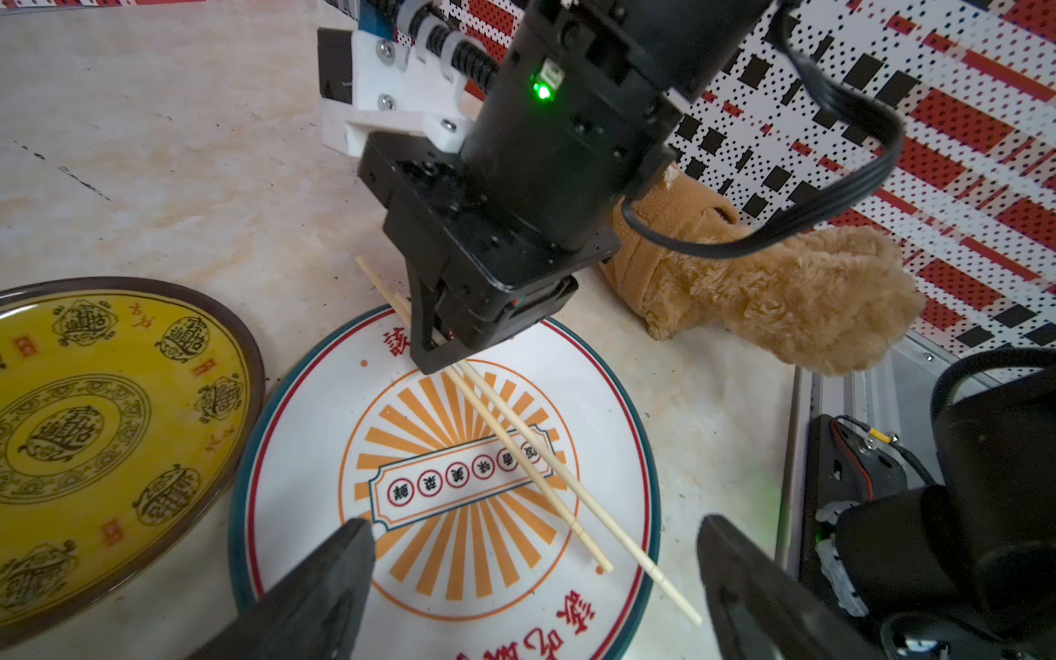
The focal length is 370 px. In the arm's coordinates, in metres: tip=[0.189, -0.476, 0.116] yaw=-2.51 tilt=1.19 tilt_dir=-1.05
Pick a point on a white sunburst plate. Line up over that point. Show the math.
White sunburst plate: at (372, 443)
Spot straight below the gripper: (477, 590)
Offset right in the image ≈ -0.060 m
Offset up in the image ≈ 0.057 m
Image right, in the arm's axes = (cos(yaw), sin(yaw)) = (cos(-2.51), sin(-2.51)) = (-0.807, -0.590)
Image up, in the arm's axes = (-sin(yaw), cos(yaw)) = (0.590, -0.807)
Move = offset right × image right + offset up × image up = -0.060 × (-0.807, -0.590) + 0.057 × (0.590, -0.807) = (0.082, -0.011) m
Goal = tip + move = (0.189, -0.476) + (0.082, -0.011) = (0.271, -0.487) m
Distance to move = √(0.082² + (-0.011)²) = 0.083 m
Lined up before moving (within 0.02 m)? 0.083 ≥ 0.02, so no
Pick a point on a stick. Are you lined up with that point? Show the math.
Stick: at (482, 406)
Spot straight below the gripper: (477, 590)
Offset right in the image ≈ -0.006 m
Offset up in the image ≈ 0.081 m
Image right, in the arm's axes = (cos(yaw), sin(yaw)) = (cos(-2.51), sin(-2.51)) = (-0.807, -0.590)
Image up, in the arm's axes = (-sin(yaw), cos(yaw)) = (0.590, -0.807)
Move = offset right × image right + offset up × image up = -0.006 × (-0.807, -0.590) + 0.081 × (0.590, -0.807) = (0.053, -0.062) m
Goal = tip + move = (0.189, -0.476) + (0.053, -0.062) = (0.242, -0.538) m
Distance to move = √(0.053² + (-0.062)²) = 0.082 m
Lined up (within 0.02 m)? 0.082 ≥ 0.02, so no
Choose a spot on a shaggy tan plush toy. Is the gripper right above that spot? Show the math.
Shaggy tan plush toy: at (823, 298)
Spot straight below the gripper: (477, 590)
Offset right in the image ≈ 0.160 m
Offset up in the image ≈ 0.115 m
Image right, in the arm's axes = (cos(yaw), sin(yaw)) = (cos(-2.51), sin(-2.51)) = (-0.807, -0.590)
Image up, in the arm's axes = (-sin(yaw), cos(yaw)) = (0.590, -0.807)
Move = offset right × image right + offset up × image up = 0.160 × (-0.807, -0.590) + 0.115 × (0.590, -0.807) = (-0.061, -0.187) m
Goal = tip + move = (0.189, -0.476) + (-0.061, -0.187) = (0.128, -0.663) m
Distance to move = √((-0.061)² + (-0.187)²) = 0.197 m
Lined up (within 0.02 m)? 0.197 ≥ 0.02, so no
